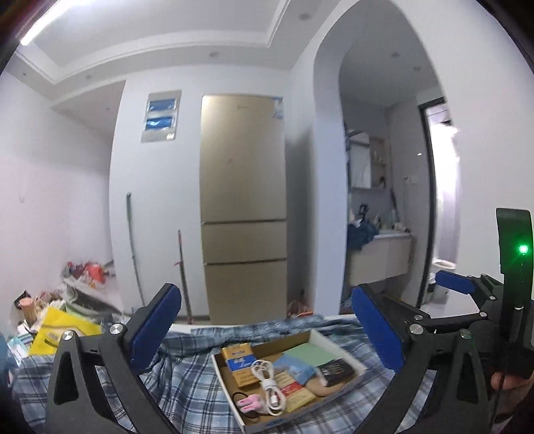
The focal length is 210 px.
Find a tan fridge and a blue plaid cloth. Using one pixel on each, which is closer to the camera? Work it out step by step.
Tan fridge: pixel (242, 142), depth ≈ 115.3 cm
Blue plaid cloth: pixel (180, 379), depth ≈ 28.1 cm
Comparison: 28.1 < 115.3
Answer: blue plaid cloth
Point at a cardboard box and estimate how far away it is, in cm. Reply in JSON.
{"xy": [269, 351], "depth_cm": 38.6}
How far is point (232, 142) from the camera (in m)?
1.140
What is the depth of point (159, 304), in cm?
8.7
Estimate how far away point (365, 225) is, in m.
1.487
